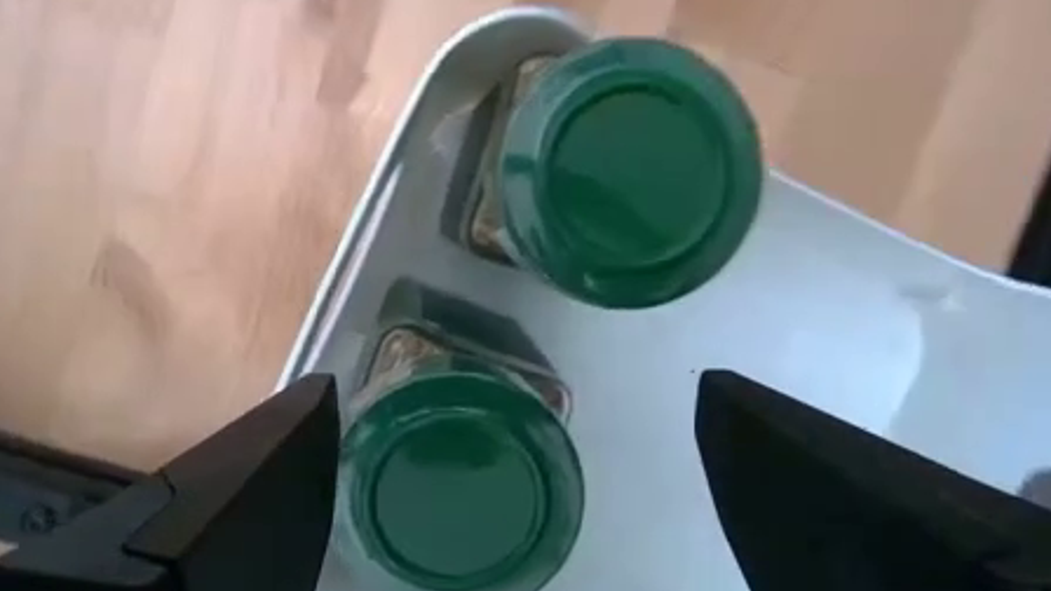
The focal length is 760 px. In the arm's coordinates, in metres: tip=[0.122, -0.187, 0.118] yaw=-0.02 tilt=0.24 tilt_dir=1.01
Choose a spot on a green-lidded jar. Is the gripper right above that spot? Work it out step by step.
Green-lidded jar: pixel (460, 488)
Going straight down, the gripper lands at: (484, 375)
Gap right in the picture ≈ -0.005 m
Gap up in the picture ≈ -0.018 m
Picture right, in the arm's axes = (cos(yaw), sin(yaw)) = (cos(-0.02), sin(-0.02)) = (1.000, -0.020)
Picture up, in the arm's axes = (-sin(yaw), cos(yaw)) = (0.020, 1.000)
Move = gap right × picture right + gap up × picture up = -0.005 × (1.000, -0.020) + (-0.018) × (0.020, 1.000) = (-0.005, -0.018) m
Target = tip + move = (0.122, -0.187) + (-0.005, -0.018) = (0.117, -0.205) m
Distance to move = √((-0.005)² + (-0.018)²) = 0.019 m
Lined up (within 0.02 m)? 0.019 < 0.02, so yes
